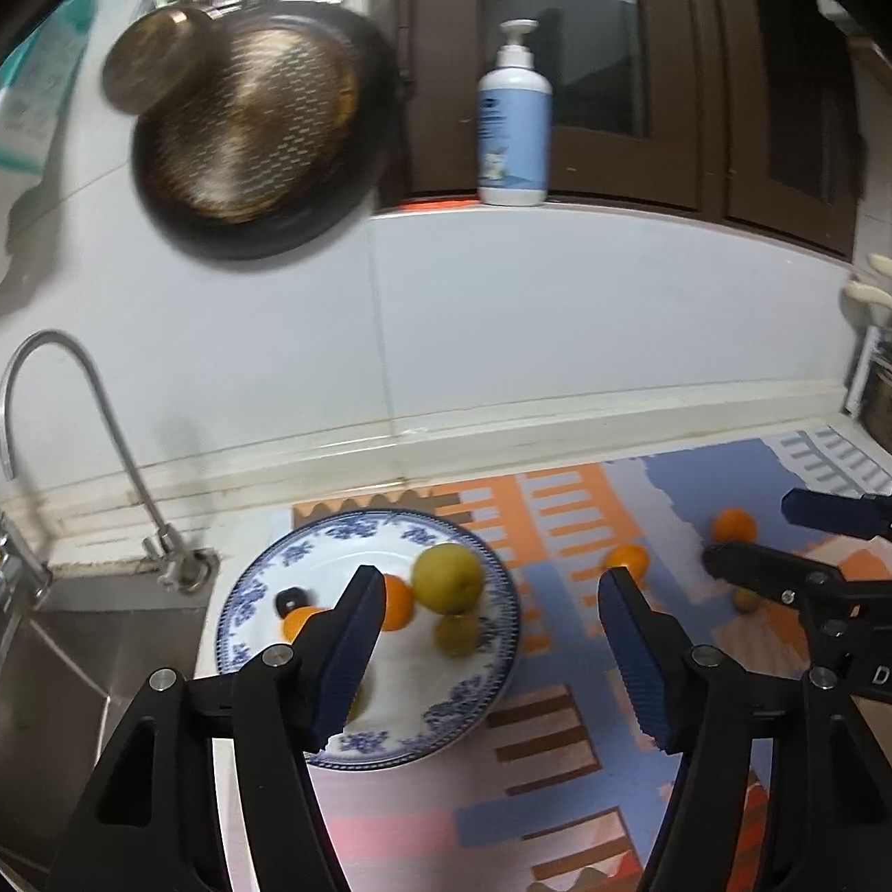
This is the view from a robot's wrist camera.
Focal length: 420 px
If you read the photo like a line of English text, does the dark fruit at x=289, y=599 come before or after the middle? Before.
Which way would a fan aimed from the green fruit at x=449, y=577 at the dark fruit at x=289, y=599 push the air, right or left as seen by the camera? Left.
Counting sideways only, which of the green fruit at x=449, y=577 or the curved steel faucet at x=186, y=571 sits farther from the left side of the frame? The green fruit.
